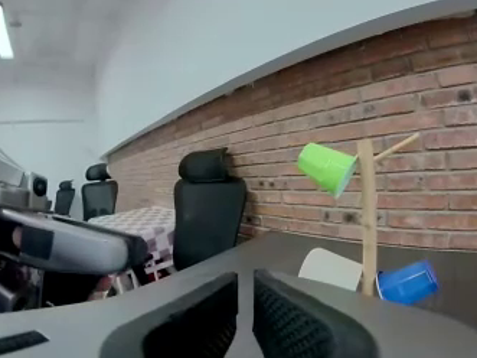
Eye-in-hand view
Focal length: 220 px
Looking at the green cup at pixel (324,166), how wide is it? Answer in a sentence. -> From the image, the width of the green cup at pixel (324,166) is estimated at 0.058 m.
